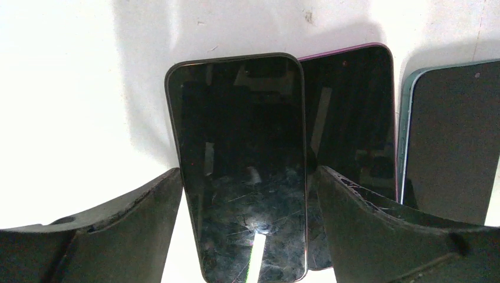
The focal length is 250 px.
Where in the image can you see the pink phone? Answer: <354, 118>
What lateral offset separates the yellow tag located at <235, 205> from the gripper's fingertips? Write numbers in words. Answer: not in the image
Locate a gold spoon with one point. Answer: no gold spoon in view
